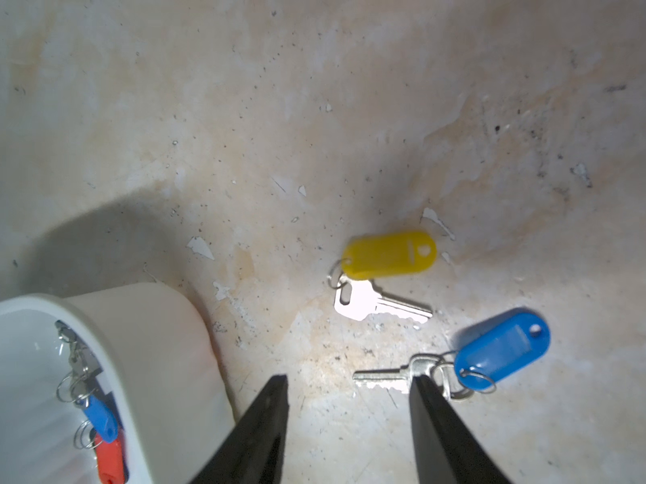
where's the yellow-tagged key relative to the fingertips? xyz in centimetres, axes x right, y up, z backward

(2.9, 4.2, -4.4)

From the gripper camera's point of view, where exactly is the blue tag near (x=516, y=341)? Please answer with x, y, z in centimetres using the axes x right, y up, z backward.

(8.6, -4.7, -13.1)

